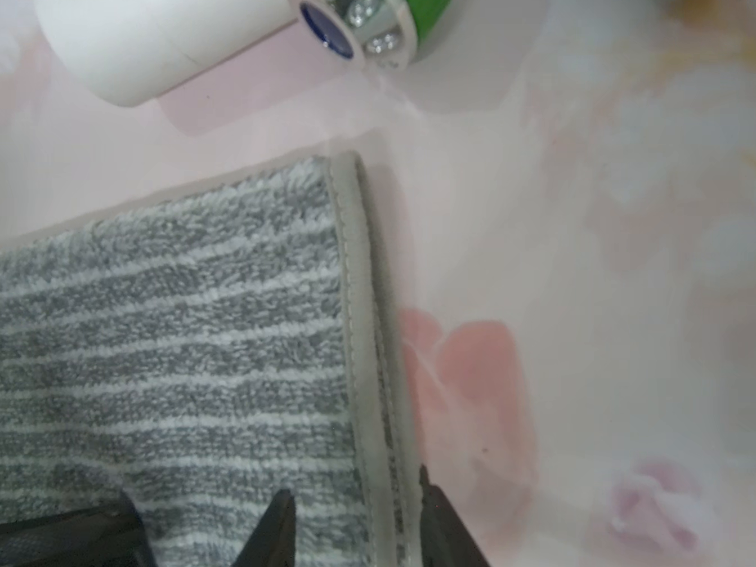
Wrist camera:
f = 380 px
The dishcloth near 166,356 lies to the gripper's left.
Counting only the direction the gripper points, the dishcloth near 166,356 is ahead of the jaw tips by 37 millimeters.
